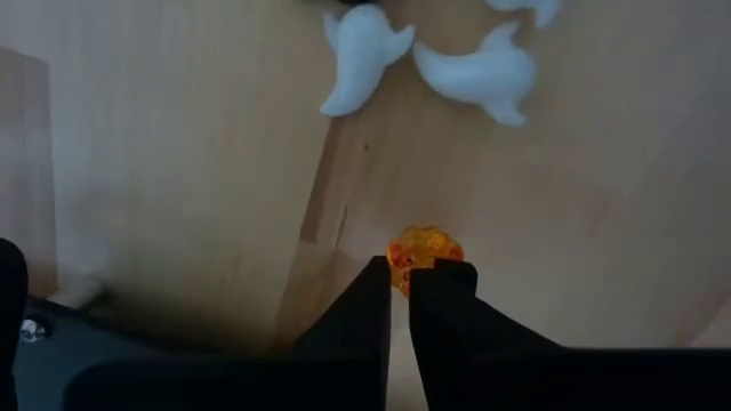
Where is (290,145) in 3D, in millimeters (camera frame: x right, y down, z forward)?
(-23, -19, 110)

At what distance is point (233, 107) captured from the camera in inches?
4.22

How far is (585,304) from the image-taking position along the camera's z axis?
4.54 inches

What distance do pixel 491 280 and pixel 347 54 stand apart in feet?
0.26

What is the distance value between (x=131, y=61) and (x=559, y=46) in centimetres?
11.6

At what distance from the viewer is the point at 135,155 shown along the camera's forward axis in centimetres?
11.8

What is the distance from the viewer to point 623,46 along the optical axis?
87mm

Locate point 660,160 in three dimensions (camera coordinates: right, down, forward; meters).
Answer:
(0.077, -0.013, 0.096)

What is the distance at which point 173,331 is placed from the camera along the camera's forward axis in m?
0.15

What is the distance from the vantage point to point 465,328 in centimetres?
6.3

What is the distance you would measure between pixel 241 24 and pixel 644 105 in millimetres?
106

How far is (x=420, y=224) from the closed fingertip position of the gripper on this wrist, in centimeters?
1.6

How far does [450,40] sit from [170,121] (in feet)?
0.28

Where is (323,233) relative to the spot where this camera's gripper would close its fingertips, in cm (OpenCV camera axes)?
(-2.4, -1.1, 1.1)

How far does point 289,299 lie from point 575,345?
9.8 cm

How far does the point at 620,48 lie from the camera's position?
0.288 ft

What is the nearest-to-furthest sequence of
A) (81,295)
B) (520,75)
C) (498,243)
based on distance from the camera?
(520,75)
(498,243)
(81,295)

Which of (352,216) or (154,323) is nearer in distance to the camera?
(352,216)

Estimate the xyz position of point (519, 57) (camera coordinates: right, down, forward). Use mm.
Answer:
(36, -36, 86)

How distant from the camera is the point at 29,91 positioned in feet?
0.38

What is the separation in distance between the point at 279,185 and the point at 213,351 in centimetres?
7.7

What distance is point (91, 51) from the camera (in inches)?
4.20

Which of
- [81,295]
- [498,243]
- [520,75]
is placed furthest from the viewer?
[81,295]

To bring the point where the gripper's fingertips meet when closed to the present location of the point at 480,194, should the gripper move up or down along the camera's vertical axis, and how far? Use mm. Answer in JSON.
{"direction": "up", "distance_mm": 23}

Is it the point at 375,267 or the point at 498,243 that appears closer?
the point at 375,267

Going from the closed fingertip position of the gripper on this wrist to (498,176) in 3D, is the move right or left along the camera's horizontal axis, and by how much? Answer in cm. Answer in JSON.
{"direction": "right", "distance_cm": 2.7}

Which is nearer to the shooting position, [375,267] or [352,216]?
[375,267]
